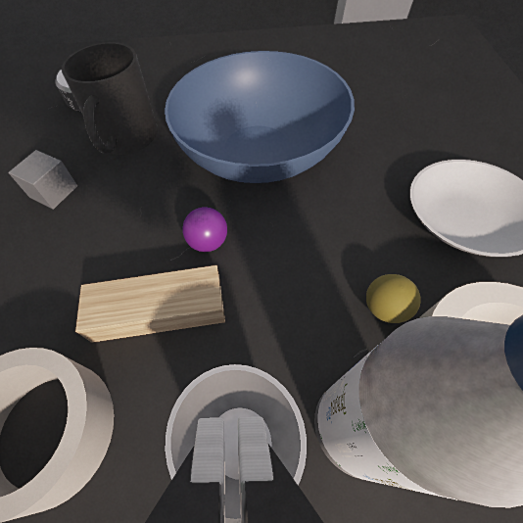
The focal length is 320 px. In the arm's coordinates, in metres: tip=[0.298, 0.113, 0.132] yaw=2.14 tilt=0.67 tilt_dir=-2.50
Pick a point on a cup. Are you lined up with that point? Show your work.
Cup: pixel (230, 404)
Going straight down, the gripper lands at: (242, 449)
Offset right in the image ≈ -0.007 m
Offset up in the image ≈ 0.028 m
Image right, in the arm's axes = (cos(yaw), sin(yaw)) = (cos(2.14), sin(2.14)) = (-0.539, 0.842)
Image up, in the arm's axes = (-sin(yaw), cos(yaw)) = (-0.842, -0.539)
Move = offset right × image right + offset up × image up = -0.007 × (-0.539, 0.842) + 0.028 × (-0.842, -0.539) = (-0.020, -0.021) m
New position = tip + move = (0.298, 0.113) + (-0.020, -0.021) = (0.278, 0.092) m
Length of the move = √((-0.020)² + (-0.021)²) = 0.029 m
Lined up (within 0.02 m)? 0.029 ≥ 0.02, so no
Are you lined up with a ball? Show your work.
Ball: pixel (393, 298)
Going straight down, the gripper lands at: (242, 449)
Offset right in the image ≈ 0.120 m
Offset up in the image ≈ 0.097 m
Image right, in the arm's axes = (cos(yaw), sin(yaw)) = (cos(2.14), sin(2.14)) = (-0.539, 0.842)
Image up, in the arm's axes = (-sin(yaw), cos(yaw)) = (-0.842, -0.539)
Move = offset right × image right + offset up × image up = 0.120 × (-0.539, 0.842) + 0.097 × (-0.842, -0.539) = (-0.146, 0.049) m
New position = tip + move = (0.298, 0.113) + (-0.146, 0.049) = (0.152, 0.162) m
Length of the move = √((-0.146)² + 0.049²) = 0.154 m
Lined up (within 0.02 m)? 0.154 ≥ 0.02, so no
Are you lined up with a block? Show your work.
Block: pixel (150, 304)
Going straight down, the gripper lands at: (242, 449)
Offset right in the image ≈ -0.070 m
Offset up in the image ≈ 0.103 m
Image right, in the arm's axes = (cos(yaw), sin(yaw)) = (cos(2.14), sin(2.14)) = (-0.539, 0.842)
Image up, in the arm's axes = (-sin(yaw), cos(yaw)) = (-0.842, -0.539)
Move = offset right × image right + offset up × image up = -0.070 × (-0.539, 0.842) + 0.103 × (-0.842, -0.539) = (-0.049, -0.114) m
New position = tip + move = (0.298, 0.113) + (-0.049, -0.114) = (0.249, -0.001) m
Length of the move = √((-0.049)² + (-0.114)²) = 0.124 m
Lined up (within 0.02 m)? 0.124 ≥ 0.02, so no
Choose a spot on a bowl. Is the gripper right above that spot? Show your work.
Bowl: pixel (479, 208)
Going straight down, the gripper lands at: (242, 449)
Offset right in the image ≈ 0.246 m
Offset up in the image ≈ 0.203 m
Image right, in the arm's axes = (cos(yaw), sin(yaw)) = (cos(2.14), sin(2.14)) = (-0.539, 0.842)
Image up, in the arm's axes = (-sin(yaw), cos(yaw)) = (-0.842, -0.539)
Move = offset right × image right + offset up × image up = 0.246 × (-0.539, 0.842) + 0.203 × (-0.842, -0.539) = (-0.304, 0.098) m
New position = tip + move = (0.298, 0.113) + (-0.304, 0.098) = (-0.006, 0.211) m
Length of the move = √((-0.304)² + 0.098²) = 0.319 m
Lined up (within 0.02 m)? 0.319 ≥ 0.02, so no
